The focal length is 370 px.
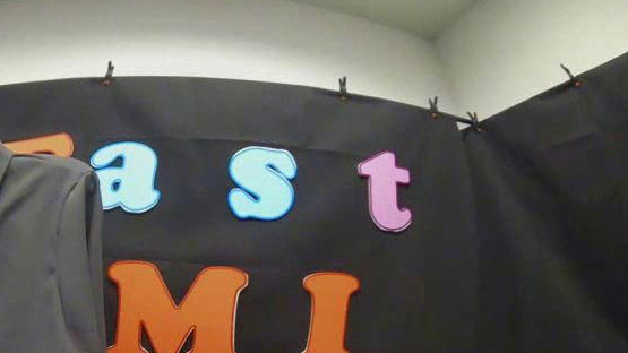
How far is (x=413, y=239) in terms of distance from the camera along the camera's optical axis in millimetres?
1213

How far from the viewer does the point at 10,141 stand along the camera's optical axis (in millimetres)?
941

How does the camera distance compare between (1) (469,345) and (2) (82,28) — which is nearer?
(1) (469,345)

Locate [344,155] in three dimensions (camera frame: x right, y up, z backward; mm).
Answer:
(106, 84, -1272)

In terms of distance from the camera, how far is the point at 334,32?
2536 millimetres

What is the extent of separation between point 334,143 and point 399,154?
260mm

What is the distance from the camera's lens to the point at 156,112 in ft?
3.737

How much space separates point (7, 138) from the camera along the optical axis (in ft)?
3.092

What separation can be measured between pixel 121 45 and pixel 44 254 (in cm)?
210.9

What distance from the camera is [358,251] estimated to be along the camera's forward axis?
1.125m

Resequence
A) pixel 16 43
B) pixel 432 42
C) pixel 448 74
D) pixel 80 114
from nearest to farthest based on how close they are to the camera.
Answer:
pixel 80 114
pixel 16 43
pixel 448 74
pixel 432 42

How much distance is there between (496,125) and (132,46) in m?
1.955

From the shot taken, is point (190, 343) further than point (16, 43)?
No

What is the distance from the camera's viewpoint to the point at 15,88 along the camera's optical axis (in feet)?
3.460

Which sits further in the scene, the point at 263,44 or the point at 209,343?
the point at 263,44

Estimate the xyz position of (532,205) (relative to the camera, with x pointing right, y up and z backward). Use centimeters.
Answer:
(78.1, -5.4, -114.8)

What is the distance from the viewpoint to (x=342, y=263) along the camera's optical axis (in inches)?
42.96

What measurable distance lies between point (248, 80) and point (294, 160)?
404 mm

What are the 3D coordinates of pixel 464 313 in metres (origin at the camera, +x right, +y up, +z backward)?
(0.554, -0.496, -1.144)

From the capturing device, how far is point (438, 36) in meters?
2.856

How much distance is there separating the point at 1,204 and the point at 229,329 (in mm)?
769

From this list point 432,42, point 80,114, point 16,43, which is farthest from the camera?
point 432,42

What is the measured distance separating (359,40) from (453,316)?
7.266 feet
